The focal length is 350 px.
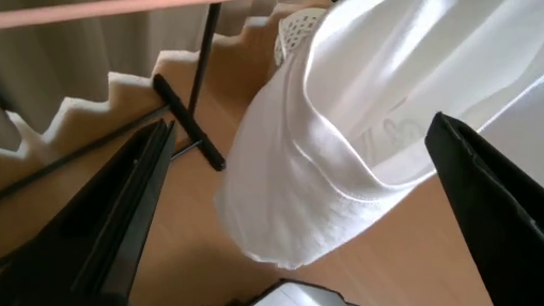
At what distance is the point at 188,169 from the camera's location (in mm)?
1153

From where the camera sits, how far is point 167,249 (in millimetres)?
1051

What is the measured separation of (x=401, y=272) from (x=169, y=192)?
2.887 ft

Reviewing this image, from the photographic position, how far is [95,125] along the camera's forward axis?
109.9 centimetres

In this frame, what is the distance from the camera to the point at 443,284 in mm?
1310

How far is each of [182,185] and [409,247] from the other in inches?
34.66

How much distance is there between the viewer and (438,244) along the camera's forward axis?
137.0 cm

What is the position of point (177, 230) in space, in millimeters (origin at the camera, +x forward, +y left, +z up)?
(1080, 290, -239)

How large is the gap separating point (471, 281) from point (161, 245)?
116.7 centimetres

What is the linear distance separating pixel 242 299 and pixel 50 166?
689mm

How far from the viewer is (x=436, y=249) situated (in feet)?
4.449

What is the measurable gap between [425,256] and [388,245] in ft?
0.533

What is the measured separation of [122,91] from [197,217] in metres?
0.495

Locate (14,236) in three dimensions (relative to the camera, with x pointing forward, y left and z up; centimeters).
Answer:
(92.8, 68.7, -22.4)

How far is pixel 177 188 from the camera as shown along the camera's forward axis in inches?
44.19

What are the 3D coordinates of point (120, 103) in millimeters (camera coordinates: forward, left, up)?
(1151, 505, 166)

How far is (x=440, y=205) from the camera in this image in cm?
143.9

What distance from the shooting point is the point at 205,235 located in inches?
43.29
